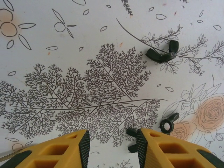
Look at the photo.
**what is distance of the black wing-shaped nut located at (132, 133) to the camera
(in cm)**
12.2 centimeters

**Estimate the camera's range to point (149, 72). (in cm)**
11.3 centimeters

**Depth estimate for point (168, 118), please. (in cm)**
12.3 centimeters

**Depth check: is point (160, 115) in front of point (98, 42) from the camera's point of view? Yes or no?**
no

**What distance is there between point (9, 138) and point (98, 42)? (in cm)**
10.2 centimeters

